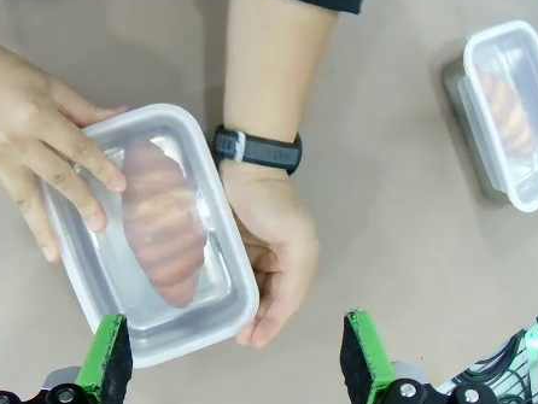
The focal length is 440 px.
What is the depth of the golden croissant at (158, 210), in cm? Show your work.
Real span ≈ 14.6 cm
Edge pixels: (140, 141), (184, 306)
Span in the image = √((184 - 140)² + (306 - 141)²) = 171 px
Distance from the camera = focal length · real span / span in the image = 440 · 14.6 / 171 = 37.6 cm
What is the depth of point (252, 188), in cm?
32.0
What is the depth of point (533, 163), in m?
0.431
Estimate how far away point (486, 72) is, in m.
0.380
